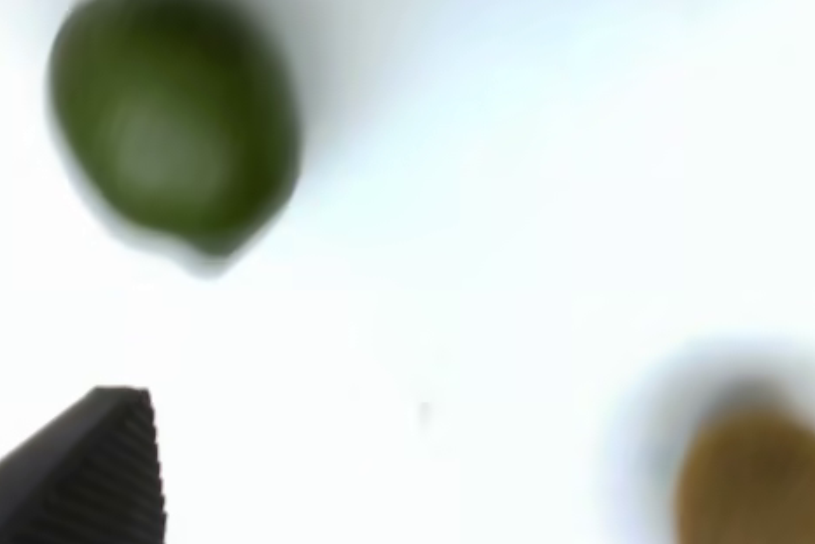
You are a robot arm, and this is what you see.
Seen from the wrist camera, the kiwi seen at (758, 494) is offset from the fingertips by 8.1 centimetres to the right.
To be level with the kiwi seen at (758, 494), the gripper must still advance 14.3 centimetres.
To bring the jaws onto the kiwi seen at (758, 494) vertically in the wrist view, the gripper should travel 13.4 centimetres down.
